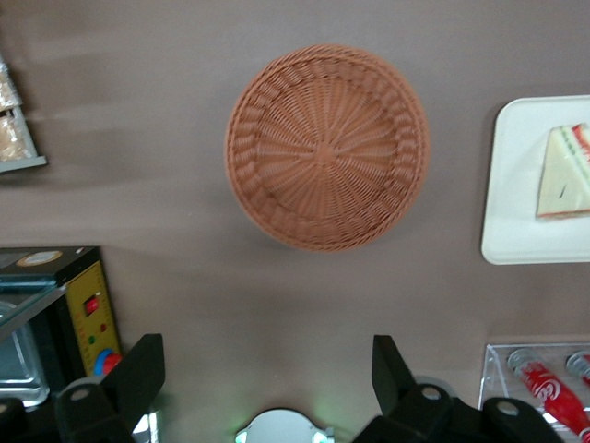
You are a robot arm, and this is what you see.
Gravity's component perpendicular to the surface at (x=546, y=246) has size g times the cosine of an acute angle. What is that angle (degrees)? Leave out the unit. 0
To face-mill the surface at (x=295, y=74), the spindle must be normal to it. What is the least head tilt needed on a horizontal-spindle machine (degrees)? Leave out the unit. 33
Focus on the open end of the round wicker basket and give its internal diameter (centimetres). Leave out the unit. 27
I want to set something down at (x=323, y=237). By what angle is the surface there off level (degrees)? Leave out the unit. 53
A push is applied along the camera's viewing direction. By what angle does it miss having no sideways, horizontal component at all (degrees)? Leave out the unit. 17
